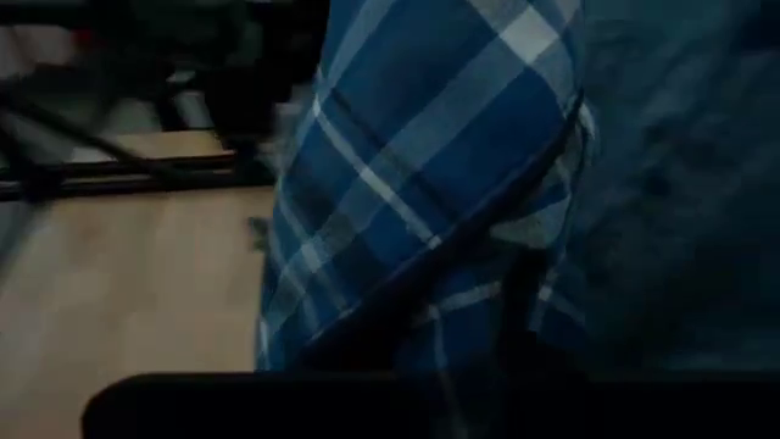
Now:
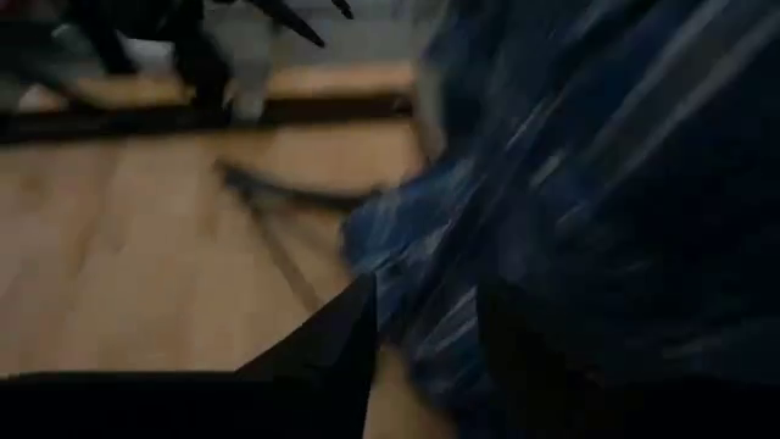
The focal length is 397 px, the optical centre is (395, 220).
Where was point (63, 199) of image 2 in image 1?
[110, 253]
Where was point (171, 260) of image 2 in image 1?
[202, 320]
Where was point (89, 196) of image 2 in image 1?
[133, 251]
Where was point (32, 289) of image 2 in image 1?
[74, 342]
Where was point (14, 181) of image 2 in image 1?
[69, 233]
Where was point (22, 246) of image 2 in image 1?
[70, 299]
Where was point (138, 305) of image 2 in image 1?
hidden
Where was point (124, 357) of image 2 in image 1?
hidden
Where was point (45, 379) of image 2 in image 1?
on the gripper
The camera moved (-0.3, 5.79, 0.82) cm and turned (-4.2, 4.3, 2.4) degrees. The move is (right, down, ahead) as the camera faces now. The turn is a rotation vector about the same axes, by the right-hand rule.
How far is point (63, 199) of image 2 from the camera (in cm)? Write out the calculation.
Match in image 1: (110, 253)
Lens distortion: small
Without the rotation = (110, 253) rotated by (4.2, -4.3, -2.4) degrees = (65, 238)
Parallax in y = 238 − 199 = 39 px
Pixels from centre = 238 − 220 = 18 px
Depth = (focal length × move down − pixels from centre × move ahead) / parallax = (397 × 5.79 − 18 × 0.82) / 39 = (2298.63 − 14.76) / 39 = 2283.87 / 39 = 58.6 cm
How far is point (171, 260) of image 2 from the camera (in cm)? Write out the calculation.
Match in image 1: (202, 320)
Lens distortion: small
Without the rotation = (202, 320) rotated by (4.2, -4.3, -2.4) degrees = (171, 302)
Parallax in y = 302 − 260 = 42 px
Pixels from centre = 302 − 220 = 82 px
Depth = (focal length × move down − pixels from centre × move ahead) / parallax = (397 × 5.79 − 82 × 0.82) / 42 = (2298.63 − 67.24) / 42 = 2231.39 / 42 = 53.1 cm
